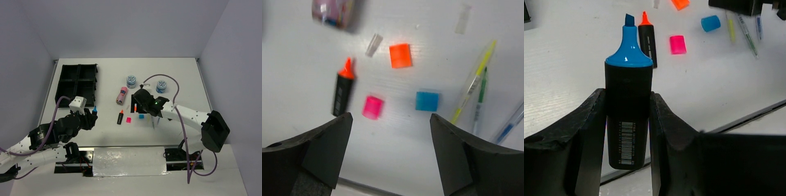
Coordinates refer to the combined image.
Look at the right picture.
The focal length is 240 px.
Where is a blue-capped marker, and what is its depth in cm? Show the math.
Pixel: (628, 74)
Edge pixels: (605, 91), (650, 91)
Apparent size = 650 - 605 = 45 px
Real size ≈ 2.5 cm
Depth = focal length × real size / apparent size = 240 × 2.5 / 45 = 13.3 cm
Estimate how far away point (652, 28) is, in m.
0.406
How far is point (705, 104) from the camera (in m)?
0.413
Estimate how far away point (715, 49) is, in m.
0.442
